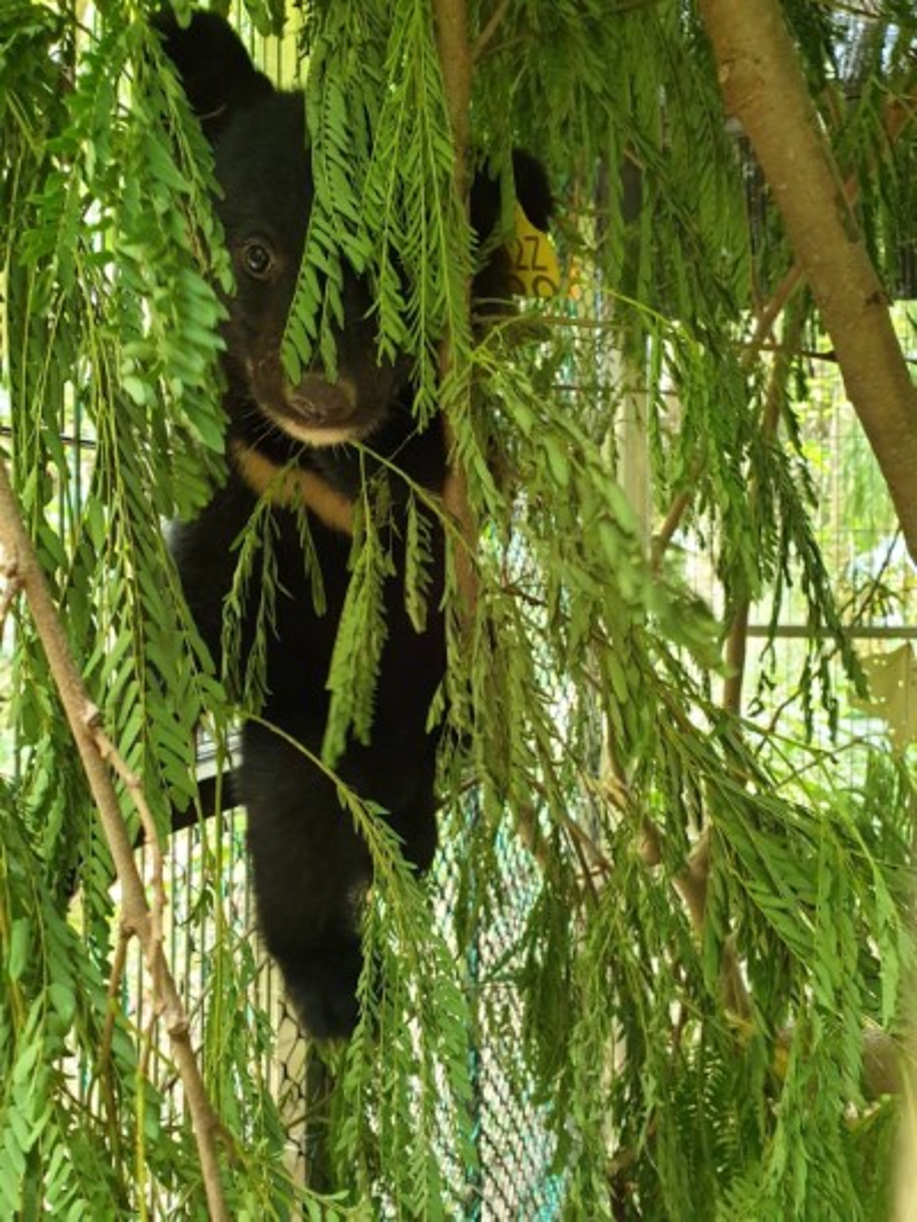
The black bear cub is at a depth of 1.204 meters.
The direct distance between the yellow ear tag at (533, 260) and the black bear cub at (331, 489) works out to 0.208 meters.
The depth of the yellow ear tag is 1.050 meters.
